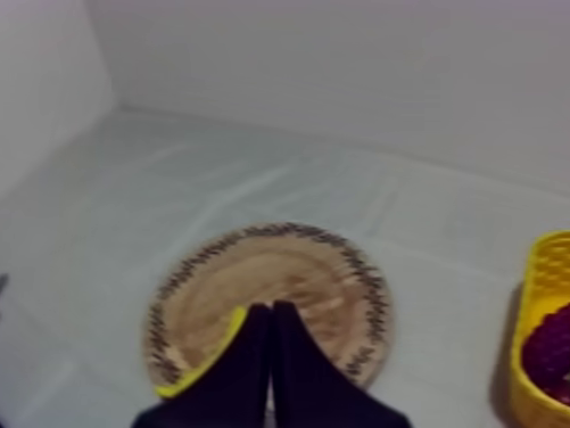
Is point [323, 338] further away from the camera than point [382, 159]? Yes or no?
no
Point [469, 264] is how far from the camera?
53.9 cm
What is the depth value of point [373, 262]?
55.0 cm
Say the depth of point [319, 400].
7.2 cm
